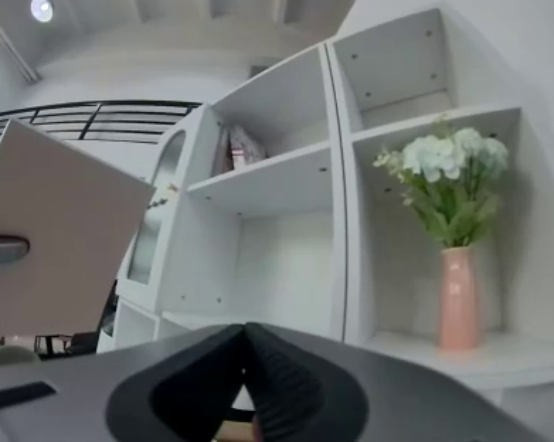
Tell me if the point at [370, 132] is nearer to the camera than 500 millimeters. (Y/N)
Y
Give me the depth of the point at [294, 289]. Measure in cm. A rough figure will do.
Approx. 54 centimeters
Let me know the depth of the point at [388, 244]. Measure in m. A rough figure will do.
Approx. 0.45 meters
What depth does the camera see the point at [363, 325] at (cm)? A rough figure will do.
Approx. 26 centimeters
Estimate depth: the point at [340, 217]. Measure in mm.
Approx. 286 millimeters
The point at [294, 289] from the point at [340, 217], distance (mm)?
Approx. 316 millimeters
